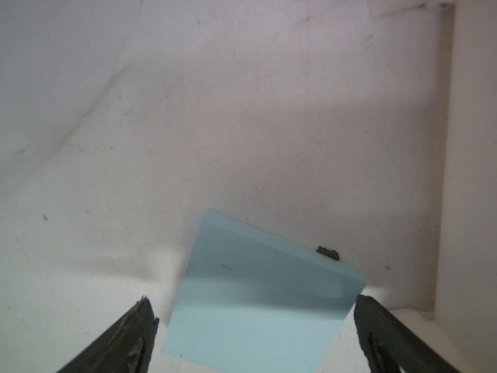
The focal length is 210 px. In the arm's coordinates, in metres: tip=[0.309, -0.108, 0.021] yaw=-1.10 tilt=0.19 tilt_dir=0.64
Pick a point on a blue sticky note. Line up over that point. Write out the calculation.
Blue sticky note: at (267, 297)
Spot straight below the gripper: (249, 305)
Offset right in the image: about 0.008 m
Offset up in the image: about 0.004 m
Image right, in the arm's axes = (cos(yaw), sin(yaw)) = (cos(-1.10), sin(-1.10)) = (0.454, -0.891)
Image up, in the arm's axes = (-sin(yaw), cos(yaw)) = (0.891, 0.454)
Move = offset right * image right + offset up * image up = 0.008 * (0.454, -0.891) + 0.004 * (0.891, 0.454) = (0.007, -0.005) m
New position = tip + move = (0.309, -0.108) + (0.007, -0.005) = (0.316, -0.113) m
Distance to move = sqrt(0.007^2 + (-0.005)^2) = 0.009 m
Lined up before the move (within 0.02 m)? 0.009 < 0.02, so yes
